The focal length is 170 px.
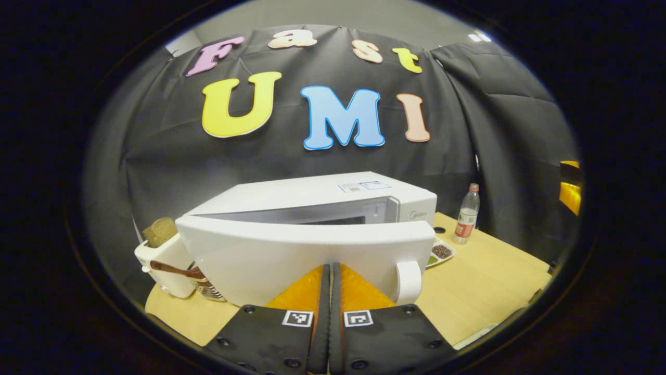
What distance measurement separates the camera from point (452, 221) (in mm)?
625

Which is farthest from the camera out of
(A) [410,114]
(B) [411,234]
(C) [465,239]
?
(A) [410,114]

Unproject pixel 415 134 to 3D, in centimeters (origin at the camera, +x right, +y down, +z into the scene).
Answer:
(41.5, -32.6, 71.9)

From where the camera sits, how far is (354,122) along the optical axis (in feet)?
2.119

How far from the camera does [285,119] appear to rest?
1.909ft

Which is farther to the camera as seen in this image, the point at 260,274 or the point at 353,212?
the point at 353,212

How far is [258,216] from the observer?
0.209 metres

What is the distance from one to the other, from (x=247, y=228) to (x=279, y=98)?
63.9 cm

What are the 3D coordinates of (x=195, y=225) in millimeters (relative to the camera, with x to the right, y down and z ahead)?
(-160, 46, 141)

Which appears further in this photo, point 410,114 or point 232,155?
point 410,114

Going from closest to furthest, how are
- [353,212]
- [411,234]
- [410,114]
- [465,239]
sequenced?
1. [411,234]
2. [353,212]
3. [465,239]
4. [410,114]

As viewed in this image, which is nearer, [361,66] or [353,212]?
[353,212]

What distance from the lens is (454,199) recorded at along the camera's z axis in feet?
2.751

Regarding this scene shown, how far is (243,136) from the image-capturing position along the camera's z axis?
54.0 centimetres

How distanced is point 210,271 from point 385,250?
0.223m

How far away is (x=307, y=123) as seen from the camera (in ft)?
1.994

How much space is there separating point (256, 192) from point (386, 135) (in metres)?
0.622

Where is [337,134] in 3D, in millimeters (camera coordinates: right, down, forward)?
(18, -260, 638)

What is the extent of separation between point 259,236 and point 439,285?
448 mm

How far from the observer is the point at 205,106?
17.74 inches

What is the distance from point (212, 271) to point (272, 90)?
71.4 centimetres

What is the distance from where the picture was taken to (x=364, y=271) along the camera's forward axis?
0.448ft

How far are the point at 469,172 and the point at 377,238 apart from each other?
1.155 metres
